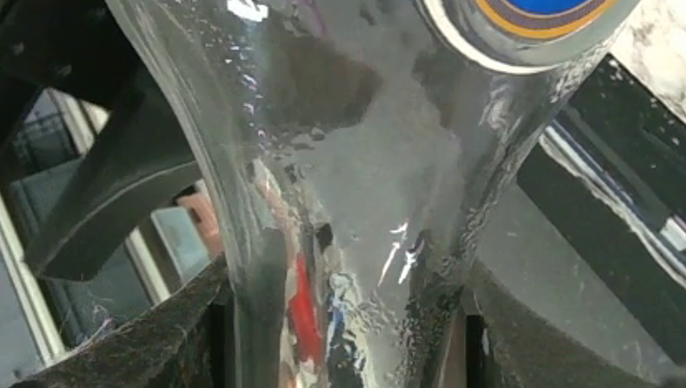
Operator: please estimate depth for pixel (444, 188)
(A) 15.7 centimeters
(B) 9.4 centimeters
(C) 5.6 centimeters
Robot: (B)
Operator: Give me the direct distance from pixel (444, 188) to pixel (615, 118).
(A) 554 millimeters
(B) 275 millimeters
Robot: (B)
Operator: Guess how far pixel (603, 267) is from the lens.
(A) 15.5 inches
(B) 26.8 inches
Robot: (A)
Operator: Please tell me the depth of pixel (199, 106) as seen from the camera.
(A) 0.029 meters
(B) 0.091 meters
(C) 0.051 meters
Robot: (B)
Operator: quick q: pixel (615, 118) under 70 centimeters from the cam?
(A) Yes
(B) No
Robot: (A)
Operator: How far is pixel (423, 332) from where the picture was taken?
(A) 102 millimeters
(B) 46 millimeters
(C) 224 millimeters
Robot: (A)
